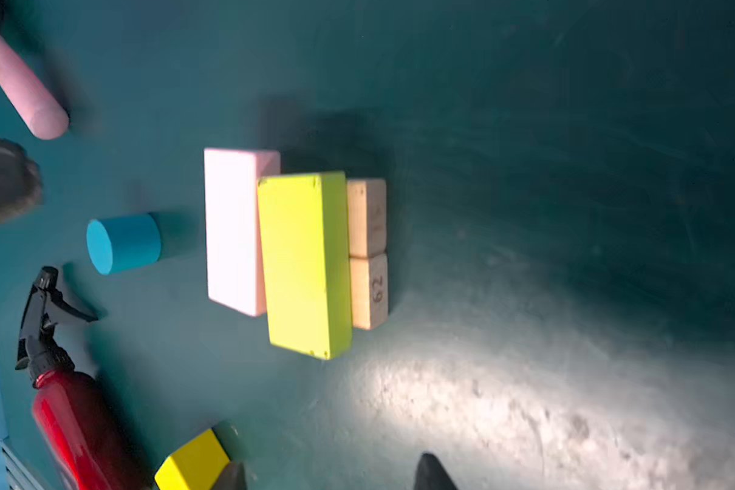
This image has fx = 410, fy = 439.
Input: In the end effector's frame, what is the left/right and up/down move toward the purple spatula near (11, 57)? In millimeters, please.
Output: Left by 218 millimeters, up by 69 millimeters.
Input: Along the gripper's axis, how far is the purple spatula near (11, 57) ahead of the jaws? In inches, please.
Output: 10.2 inches.
